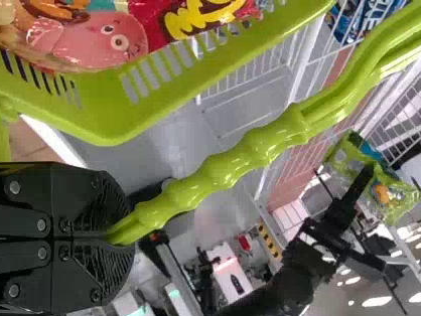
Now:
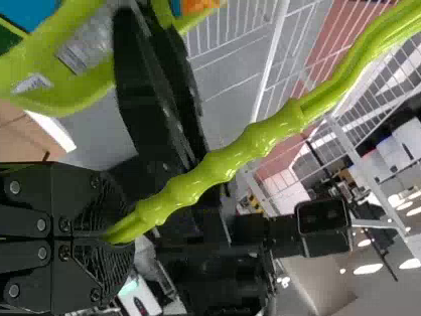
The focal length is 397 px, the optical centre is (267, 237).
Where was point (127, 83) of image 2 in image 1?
moved
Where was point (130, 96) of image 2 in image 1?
moved
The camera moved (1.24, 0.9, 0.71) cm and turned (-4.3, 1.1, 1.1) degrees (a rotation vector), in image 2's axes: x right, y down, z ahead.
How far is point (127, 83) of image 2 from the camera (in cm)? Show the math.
Same point in image 1: it moved, so can't triangulate
Depth by eye ≈ 20.0 cm
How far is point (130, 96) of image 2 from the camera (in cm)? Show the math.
Same point in image 1: it moved, so can't triangulate
Depth by eye ≈ 20.1 cm
